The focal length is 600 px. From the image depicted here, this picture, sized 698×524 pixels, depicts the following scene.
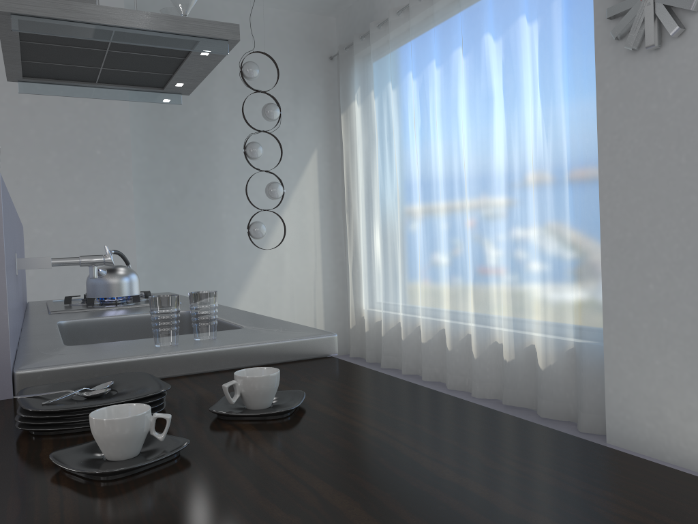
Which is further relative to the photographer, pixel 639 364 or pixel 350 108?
pixel 350 108

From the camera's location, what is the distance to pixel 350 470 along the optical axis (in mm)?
741

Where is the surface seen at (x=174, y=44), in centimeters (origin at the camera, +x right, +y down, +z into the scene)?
(-72, -89, 248)

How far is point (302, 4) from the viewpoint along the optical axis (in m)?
5.89

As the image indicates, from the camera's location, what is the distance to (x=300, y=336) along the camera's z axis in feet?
4.96

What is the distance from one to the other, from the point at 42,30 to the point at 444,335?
347 cm

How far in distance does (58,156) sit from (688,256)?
4.01 meters

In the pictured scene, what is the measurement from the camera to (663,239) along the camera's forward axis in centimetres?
295

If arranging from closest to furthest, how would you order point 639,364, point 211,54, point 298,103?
point 211,54 → point 639,364 → point 298,103

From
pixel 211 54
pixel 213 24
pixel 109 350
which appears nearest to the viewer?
pixel 109 350

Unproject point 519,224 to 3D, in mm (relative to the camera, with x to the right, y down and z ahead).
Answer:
(1112, -246, 3937)

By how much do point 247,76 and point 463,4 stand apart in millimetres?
1889

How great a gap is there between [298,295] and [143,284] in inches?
59.2

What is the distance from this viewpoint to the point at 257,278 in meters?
5.88

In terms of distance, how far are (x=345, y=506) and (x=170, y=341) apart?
888 mm

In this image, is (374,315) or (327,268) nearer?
(374,315)

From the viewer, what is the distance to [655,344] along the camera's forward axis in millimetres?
3012

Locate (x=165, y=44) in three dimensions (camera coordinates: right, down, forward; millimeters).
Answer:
(-750, -889, 2467)

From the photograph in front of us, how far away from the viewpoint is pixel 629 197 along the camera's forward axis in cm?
310

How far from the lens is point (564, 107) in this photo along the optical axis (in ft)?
11.8

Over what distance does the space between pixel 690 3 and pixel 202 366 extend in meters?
2.70

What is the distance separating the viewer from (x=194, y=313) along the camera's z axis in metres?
1.49
